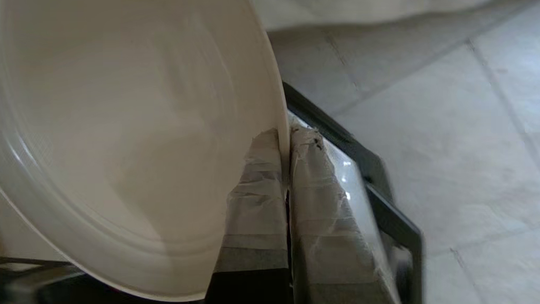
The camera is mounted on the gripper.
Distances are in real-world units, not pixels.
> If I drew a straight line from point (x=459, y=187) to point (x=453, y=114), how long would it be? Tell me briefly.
Just about 164 millimeters.
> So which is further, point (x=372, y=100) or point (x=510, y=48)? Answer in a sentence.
Point (x=372, y=100) is the farther one.
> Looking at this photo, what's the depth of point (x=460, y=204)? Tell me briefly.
Approximately 752 millimeters.
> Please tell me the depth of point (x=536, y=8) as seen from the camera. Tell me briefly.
Close to 580 millimeters.
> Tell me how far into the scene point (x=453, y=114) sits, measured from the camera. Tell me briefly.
Around 695 millimeters.
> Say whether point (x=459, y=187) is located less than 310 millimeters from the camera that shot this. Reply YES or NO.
NO
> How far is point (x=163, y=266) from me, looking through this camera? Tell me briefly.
Depth: 180 millimeters.
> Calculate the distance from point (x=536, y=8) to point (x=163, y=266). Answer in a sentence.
The distance is about 712 millimeters.
